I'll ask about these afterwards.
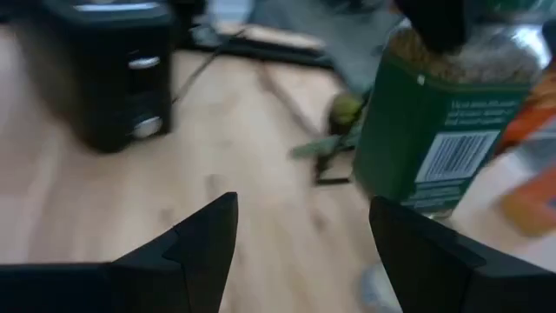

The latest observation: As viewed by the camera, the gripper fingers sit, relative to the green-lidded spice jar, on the left.
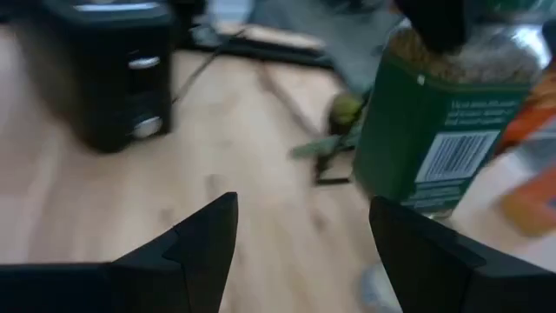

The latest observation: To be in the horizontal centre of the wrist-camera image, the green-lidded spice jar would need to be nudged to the left.
